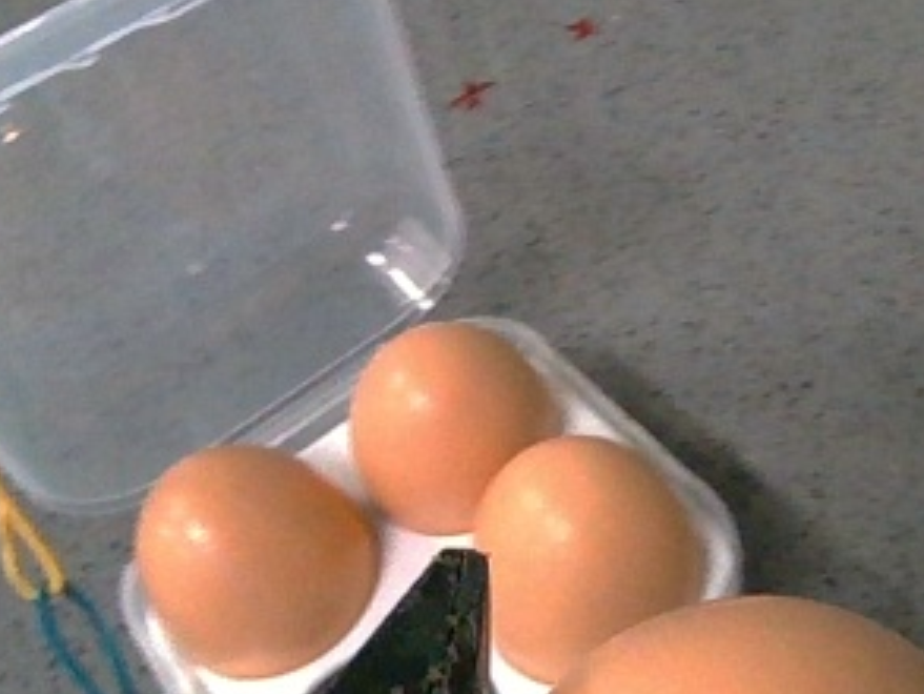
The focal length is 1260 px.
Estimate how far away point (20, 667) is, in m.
0.281
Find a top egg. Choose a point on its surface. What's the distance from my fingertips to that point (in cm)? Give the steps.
Where the fingertips would meet: pixel (713, 594), depth ≈ 10.0 cm
Top egg: pixel (446, 405), depth ≈ 23.8 cm
Forward = object depth − fingertip depth = 23.8 − 10.0 = 13.8 cm
Right of the fingertips ≈ -4.0 cm
Down from the fingertips ≈ -0.5 cm
Total distance = √(forward² + right² + down²) = √(13.8² + (-4.0)² + (-0.5)²) = 14.4 cm
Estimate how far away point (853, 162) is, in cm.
34.3
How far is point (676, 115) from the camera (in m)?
0.377
